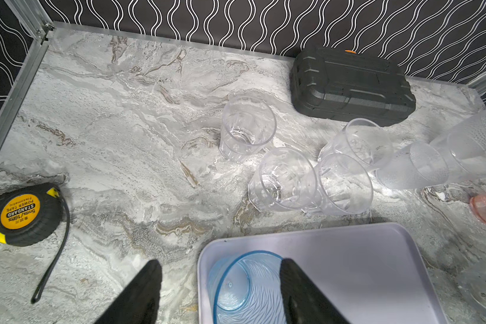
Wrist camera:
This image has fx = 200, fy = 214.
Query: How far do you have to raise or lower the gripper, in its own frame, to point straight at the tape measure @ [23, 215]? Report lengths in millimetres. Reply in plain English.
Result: Shift 82 mm down.
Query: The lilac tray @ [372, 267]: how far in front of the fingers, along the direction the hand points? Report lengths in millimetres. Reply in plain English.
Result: I'd say 153 mm.
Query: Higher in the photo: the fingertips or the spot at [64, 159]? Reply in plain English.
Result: In the photo, the spot at [64, 159] appears higher than the fingertips.
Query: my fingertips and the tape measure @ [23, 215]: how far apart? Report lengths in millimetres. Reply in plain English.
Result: The tape measure @ [23, 215] is 289 mm away.
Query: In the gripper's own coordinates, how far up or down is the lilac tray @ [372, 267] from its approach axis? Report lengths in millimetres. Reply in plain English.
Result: Move the gripper 212 mm down.
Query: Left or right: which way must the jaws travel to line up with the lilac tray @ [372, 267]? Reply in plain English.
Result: Should be right.
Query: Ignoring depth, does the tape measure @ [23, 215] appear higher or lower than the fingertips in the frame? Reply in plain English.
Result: The tape measure @ [23, 215] is higher in the frame.
